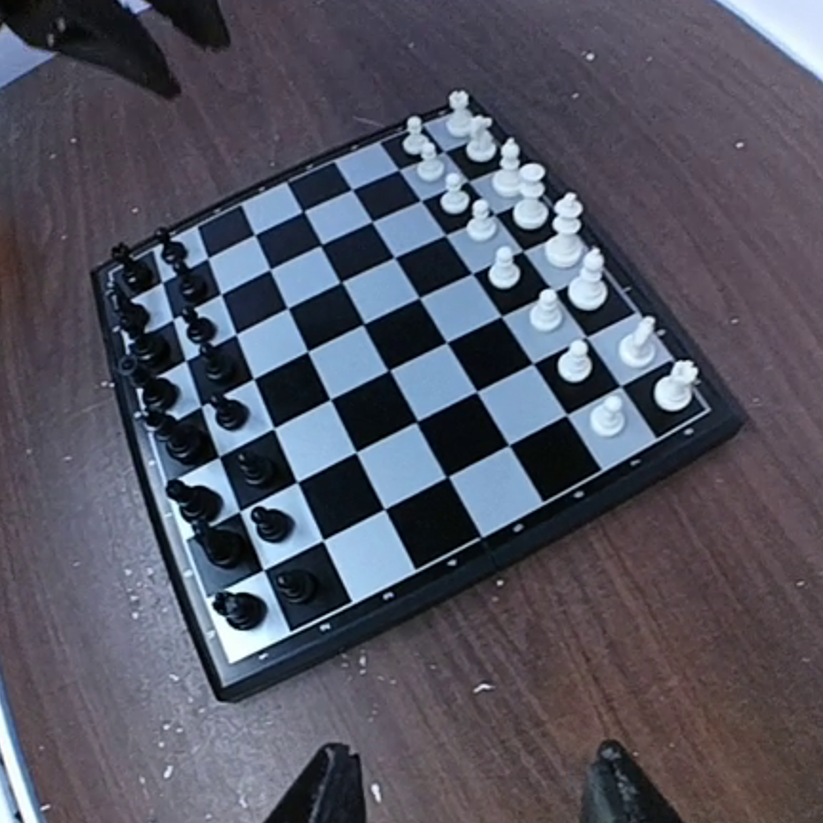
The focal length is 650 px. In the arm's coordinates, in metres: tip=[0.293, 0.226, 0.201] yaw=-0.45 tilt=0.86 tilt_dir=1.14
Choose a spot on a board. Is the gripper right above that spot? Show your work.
Board: at (431, 444)
Going straight down, the gripper lands at: (482, 734)
Gap right in the picture ≈ -0.021 m
Gap up in the picture ≈ 0.132 m
Picture right, in the arm's axes = (cos(yaw), sin(yaw)) = (cos(-0.45), sin(-0.45)) = (0.900, -0.435)
Picture up, in the arm's axes = (-sin(yaw), cos(yaw)) = (0.435, 0.900)
Move = gap right × picture right + gap up × picture up = -0.021 × (0.900, -0.435) + 0.132 × (0.435, 0.900) = (0.039, 0.128) m
New position = tip + move = (0.293, 0.226) + (0.039, 0.128) = (0.332, 0.354) m
Length of the move = √(0.039² + 0.128²) = 0.134 m
Lined up (within 0.02 m)? 0.134 ≥ 0.02, so no
